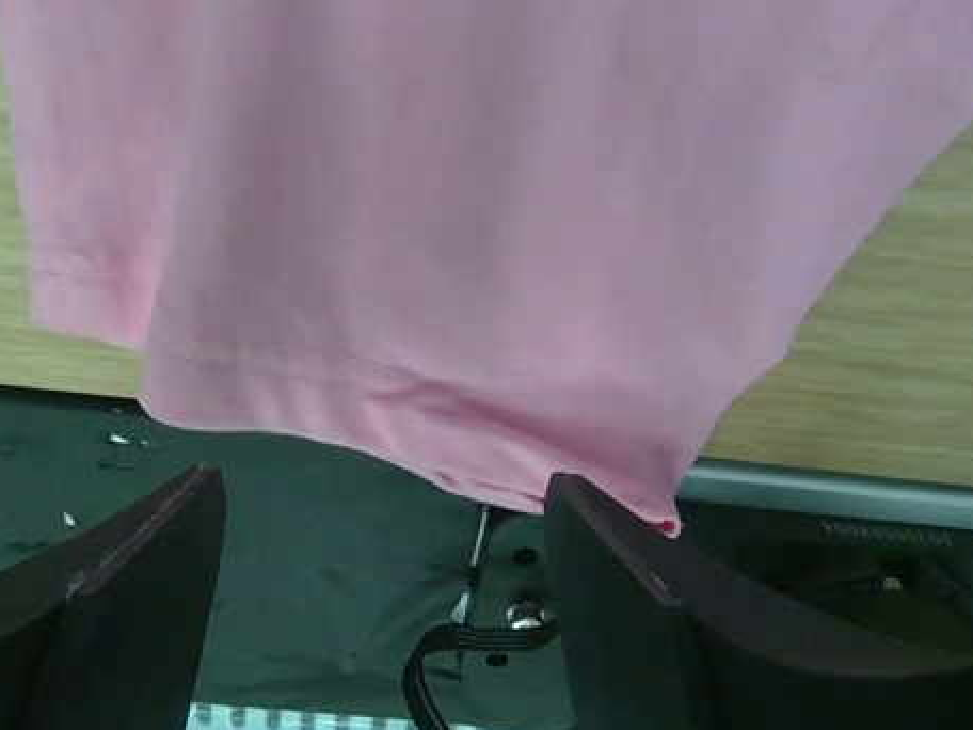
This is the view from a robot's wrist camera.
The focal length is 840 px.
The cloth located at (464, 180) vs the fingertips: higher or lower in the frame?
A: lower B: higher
B
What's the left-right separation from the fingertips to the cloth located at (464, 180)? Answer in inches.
0.7in to the right.
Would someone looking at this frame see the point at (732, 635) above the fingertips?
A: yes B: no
B
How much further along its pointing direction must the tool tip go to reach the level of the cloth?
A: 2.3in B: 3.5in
A
